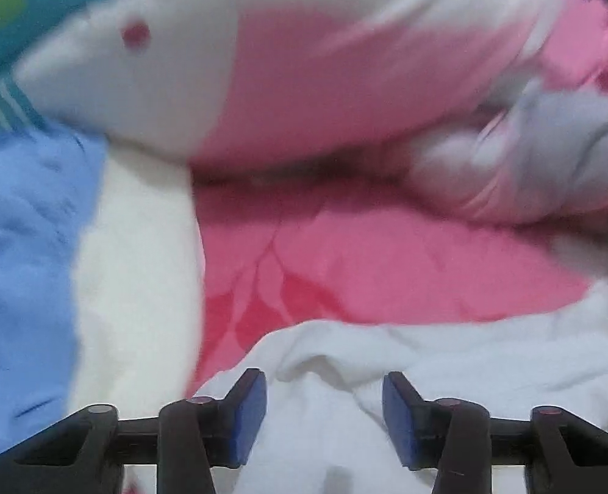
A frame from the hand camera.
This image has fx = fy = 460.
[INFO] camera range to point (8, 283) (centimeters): 20.4
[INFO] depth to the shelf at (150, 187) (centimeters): not found
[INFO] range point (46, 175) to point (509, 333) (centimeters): 32.2
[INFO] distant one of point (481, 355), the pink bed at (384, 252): pink bed at (384, 252)
